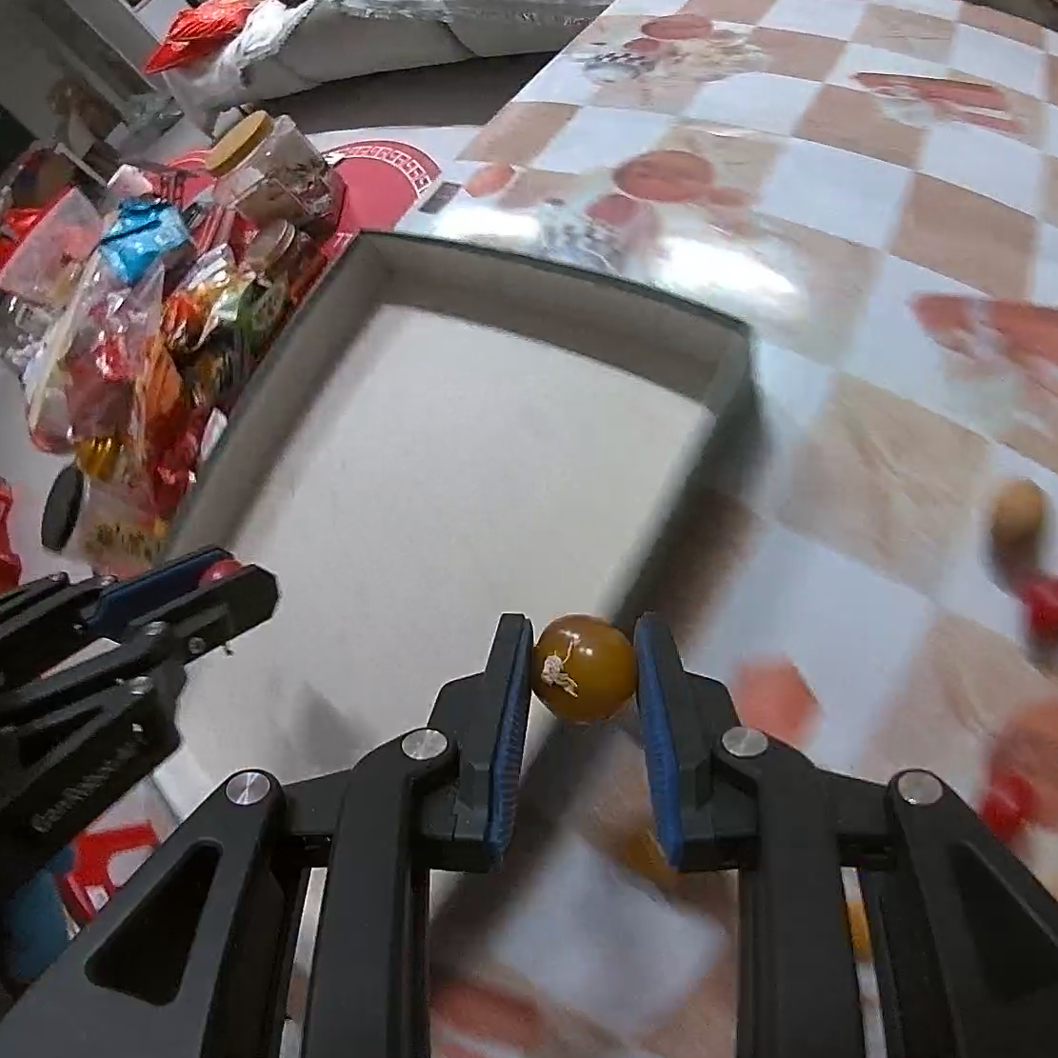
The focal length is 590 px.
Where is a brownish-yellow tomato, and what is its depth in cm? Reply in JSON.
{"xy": [586, 667], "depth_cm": 10.9}
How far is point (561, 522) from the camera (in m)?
0.21
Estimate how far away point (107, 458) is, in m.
0.57
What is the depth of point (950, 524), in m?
0.17
